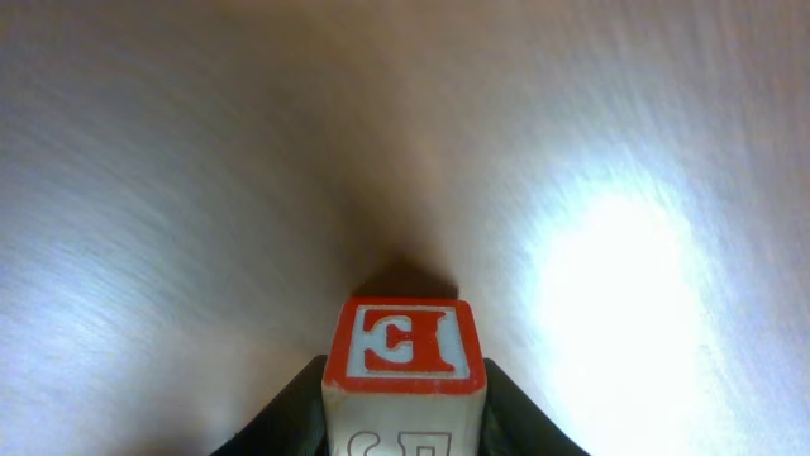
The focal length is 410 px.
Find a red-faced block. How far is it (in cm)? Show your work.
Pixel: (403, 386)
Edges: (324, 376), (485, 376)
Size in pixels = 485 - 324 = 161 px
Actual size ≈ 2.9 cm
Distance from the camera = focal length × actual size / size in pixels = 410 × 2.9 / 161 = 7.4 cm
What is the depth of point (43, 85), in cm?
7.2
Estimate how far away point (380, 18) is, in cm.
6.8
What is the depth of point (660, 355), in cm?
11.1
